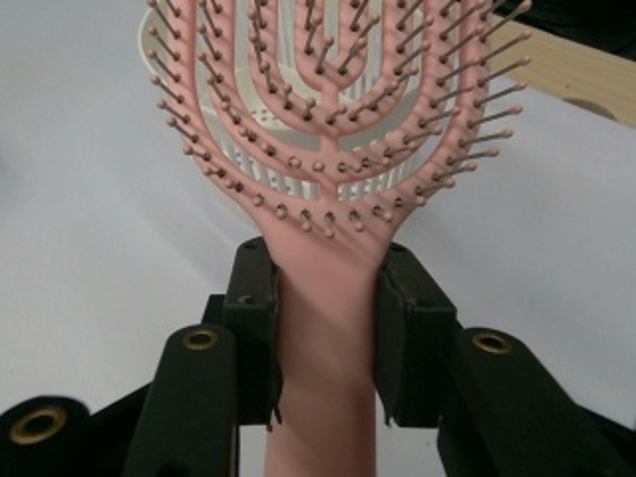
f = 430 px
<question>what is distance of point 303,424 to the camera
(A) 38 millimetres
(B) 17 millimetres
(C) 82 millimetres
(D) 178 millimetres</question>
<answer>(C) 82 millimetres</answer>
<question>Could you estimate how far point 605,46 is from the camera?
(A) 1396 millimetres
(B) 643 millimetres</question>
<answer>(A) 1396 millimetres</answer>
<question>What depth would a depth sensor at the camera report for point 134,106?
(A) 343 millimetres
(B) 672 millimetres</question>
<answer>(A) 343 millimetres</answer>
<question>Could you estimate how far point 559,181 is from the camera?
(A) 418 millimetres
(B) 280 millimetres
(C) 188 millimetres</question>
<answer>(B) 280 millimetres</answer>
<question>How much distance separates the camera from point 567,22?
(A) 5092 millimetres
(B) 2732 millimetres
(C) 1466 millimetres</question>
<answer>(C) 1466 millimetres</answer>
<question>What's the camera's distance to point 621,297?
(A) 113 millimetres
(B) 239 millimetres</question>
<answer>(B) 239 millimetres</answer>
